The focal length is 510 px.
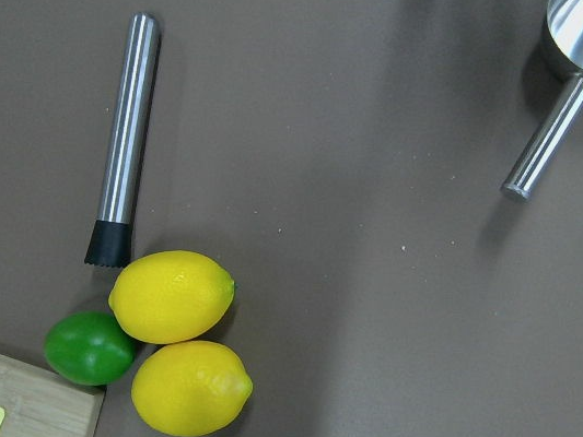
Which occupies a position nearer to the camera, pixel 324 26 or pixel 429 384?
pixel 429 384

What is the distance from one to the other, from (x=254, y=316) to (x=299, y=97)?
177 mm

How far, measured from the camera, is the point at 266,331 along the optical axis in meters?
0.395

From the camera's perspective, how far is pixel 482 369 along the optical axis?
36.6 centimetres

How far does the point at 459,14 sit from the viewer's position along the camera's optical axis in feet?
1.282

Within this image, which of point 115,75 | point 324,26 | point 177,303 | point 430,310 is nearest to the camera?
point 177,303

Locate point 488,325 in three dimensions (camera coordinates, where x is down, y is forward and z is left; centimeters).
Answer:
(7.9, 36.8, -14.6)

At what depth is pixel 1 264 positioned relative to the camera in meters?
0.438

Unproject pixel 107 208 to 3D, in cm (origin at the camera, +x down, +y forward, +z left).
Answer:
(-0.8, 40.1, 14.3)

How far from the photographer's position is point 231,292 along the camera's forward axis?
0.372 meters

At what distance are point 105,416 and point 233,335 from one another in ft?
0.409

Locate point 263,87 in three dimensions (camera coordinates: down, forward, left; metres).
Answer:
(-0.106, 0.412, 0.023)

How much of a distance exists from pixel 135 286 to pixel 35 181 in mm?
156

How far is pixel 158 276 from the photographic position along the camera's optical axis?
1.165 feet

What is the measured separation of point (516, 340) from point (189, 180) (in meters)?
0.281

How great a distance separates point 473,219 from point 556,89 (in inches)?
4.57

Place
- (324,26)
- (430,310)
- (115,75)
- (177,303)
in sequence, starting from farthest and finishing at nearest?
1. (115,75)
2. (324,26)
3. (430,310)
4. (177,303)

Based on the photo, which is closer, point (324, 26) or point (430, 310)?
point (430, 310)

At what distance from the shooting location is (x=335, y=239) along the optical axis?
0.392m

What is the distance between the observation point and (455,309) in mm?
373

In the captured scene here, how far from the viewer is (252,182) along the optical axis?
0.407 meters

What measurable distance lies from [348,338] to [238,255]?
10.8 cm
